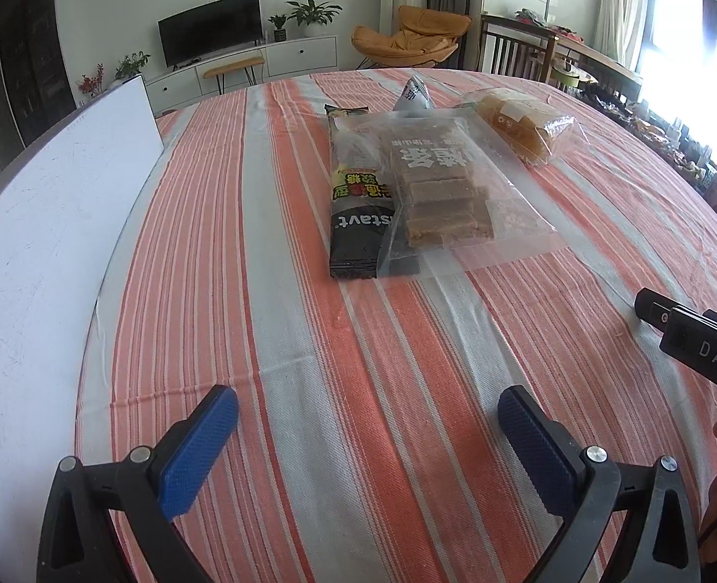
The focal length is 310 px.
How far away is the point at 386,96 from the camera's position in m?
0.33

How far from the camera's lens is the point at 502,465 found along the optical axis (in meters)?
0.09

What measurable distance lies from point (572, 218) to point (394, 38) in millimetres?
2236

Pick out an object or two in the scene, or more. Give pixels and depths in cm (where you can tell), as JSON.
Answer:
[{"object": "white board", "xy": [53, 197]}, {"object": "small grey pouch", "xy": [415, 94], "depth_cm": 21.7}, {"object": "bagged bread loaf", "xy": [526, 124], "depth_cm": 19.3}, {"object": "striped tablecloth", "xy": [312, 355], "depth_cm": 12.4}, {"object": "black packet", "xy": [352, 197], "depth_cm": 16.8}]

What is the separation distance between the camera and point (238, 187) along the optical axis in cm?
20.4

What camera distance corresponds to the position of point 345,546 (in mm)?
78

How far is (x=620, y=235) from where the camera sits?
173mm

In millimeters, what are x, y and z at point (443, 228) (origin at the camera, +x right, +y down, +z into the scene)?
(40, -30, 142)

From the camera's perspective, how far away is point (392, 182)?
160 mm

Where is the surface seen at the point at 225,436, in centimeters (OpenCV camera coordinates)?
(-4.8, 5.2, 9.4)

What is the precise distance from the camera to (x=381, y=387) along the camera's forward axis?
0.12 metres

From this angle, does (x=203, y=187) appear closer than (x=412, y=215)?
No

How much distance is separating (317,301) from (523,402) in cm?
9.7

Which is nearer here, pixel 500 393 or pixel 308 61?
pixel 500 393

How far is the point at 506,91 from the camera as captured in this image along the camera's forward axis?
0.22 m

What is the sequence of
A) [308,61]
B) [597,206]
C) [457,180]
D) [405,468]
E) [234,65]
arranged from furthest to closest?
[308,61] > [234,65] > [597,206] > [457,180] > [405,468]

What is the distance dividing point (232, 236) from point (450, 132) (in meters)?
0.15

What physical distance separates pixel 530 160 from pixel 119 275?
12.43 inches
